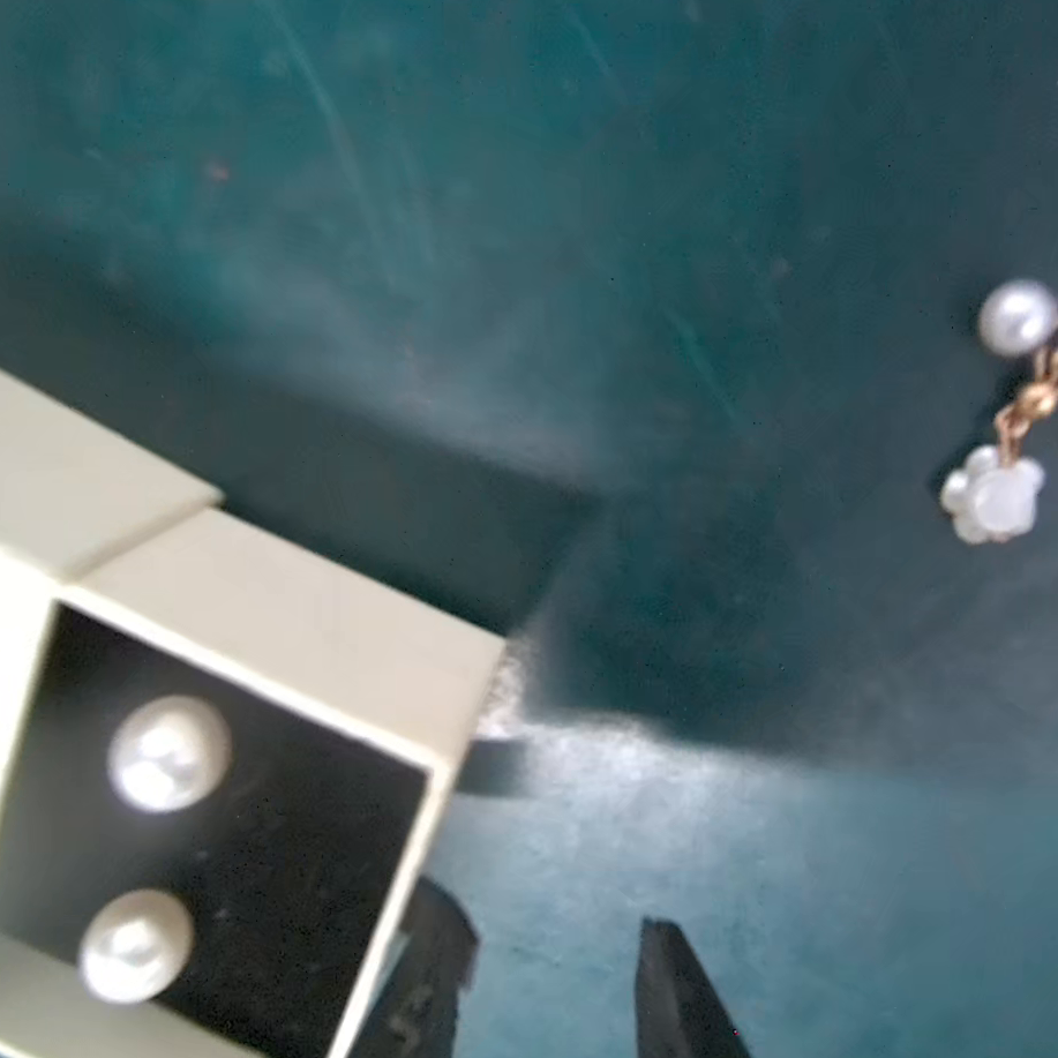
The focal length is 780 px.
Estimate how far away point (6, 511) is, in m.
0.093
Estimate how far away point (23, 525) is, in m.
0.092
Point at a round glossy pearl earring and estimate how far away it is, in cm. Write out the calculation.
Location: (133, 959)
Edge pixels: (100, 911), (171, 983)
Apparent size = √((171 - 100)² + (983 - 911)²) = 101 px
Real size ≈ 1.4 cm
Distance from the camera = focal length · real size / apparent size = 780 · 1.4 / 101 = 10.8 cm
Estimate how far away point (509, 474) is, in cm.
11.3
